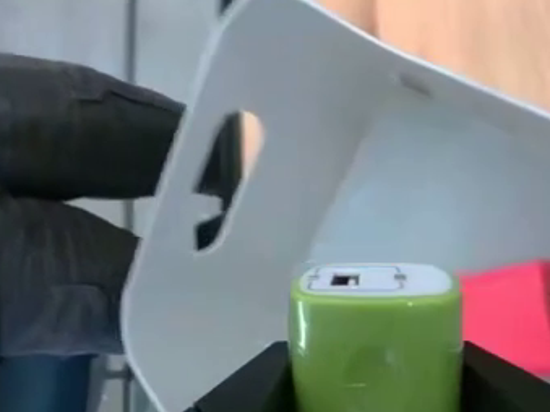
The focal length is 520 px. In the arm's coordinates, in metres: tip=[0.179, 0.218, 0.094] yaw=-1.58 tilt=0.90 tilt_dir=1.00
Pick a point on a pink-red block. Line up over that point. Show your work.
Pink-red block: at (521, 317)
Where the gripper would land: (541, 343)
Gap right in the picture ~ 0.010 m (as if seen from straight overhead; perspective puts the point's pixel left of the landing spot)
Gap up in the picture ~ 0.009 m
Picture right, in the arm's axes = (cos(yaw), sin(yaw)) = (cos(-1.58), sin(-1.58)) = (-0.009, -1.000)
Picture up, in the arm's axes = (-sin(yaw), cos(yaw)) = (1.000, -0.009)
Move = gap right * picture right + gap up * picture up = 0.010 * (-0.009, -1.000) + 0.009 * (1.000, -0.009) = (0.009, -0.010) m
Target = tip + move = (0.179, 0.218) + (0.009, -0.010) = (0.188, 0.208) m
Length of the move = sqrt(0.009**2 + (-0.010)**2) = 0.013 m
Lined up before moving (within 0.02 m)? 0.013 < 0.02, so yes
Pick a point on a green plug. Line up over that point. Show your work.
Green plug: at (375, 377)
Where the gripper would land: (541, 343)
Gap right in the picture ~ 0.019 m (as if seen from straight overhead; perspective puts the point's pixel left of the landing spot)
Gap up in the picture ~ 0.000 m
Picture right, in the arm's axes = (cos(yaw), sin(yaw)) = (cos(-1.58), sin(-1.58)) = (-0.009, -1.000)
Picture up, in the arm's axes = (-sin(yaw), cos(yaw)) = (1.000, -0.009)
Move = gap right * picture right + gap up * picture up = 0.019 * (-0.009, -1.000) + 0.000 * (1.000, -0.009) = (0.000, -0.019) m
Target = tip + move = (0.179, 0.218) + (0.000, -0.019) = (0.179, 0.199) m
Length of the move = sqrt(0.000**2 + (-0.019)**2) = 0.019 m
Lined up before moving (within 0.02 m)? 0.019 < 0.02, so yes
